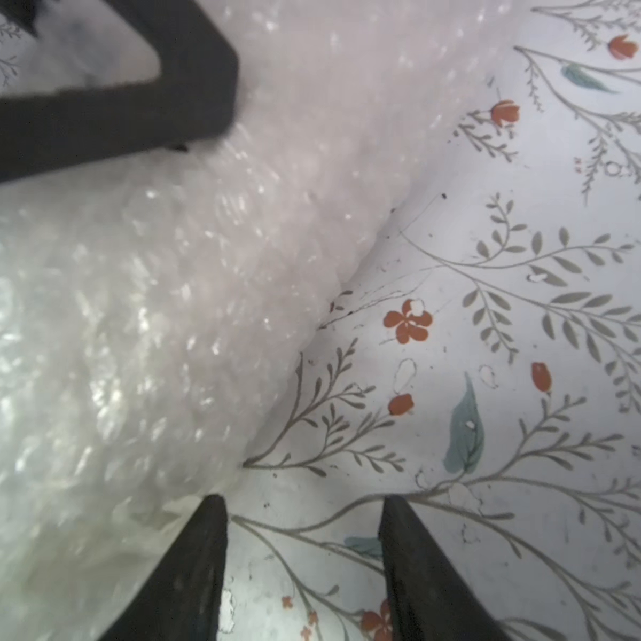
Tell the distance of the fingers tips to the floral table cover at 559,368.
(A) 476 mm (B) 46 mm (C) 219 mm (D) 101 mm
D
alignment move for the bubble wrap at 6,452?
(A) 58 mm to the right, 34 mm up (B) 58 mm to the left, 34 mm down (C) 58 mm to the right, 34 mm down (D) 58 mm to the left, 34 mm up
D
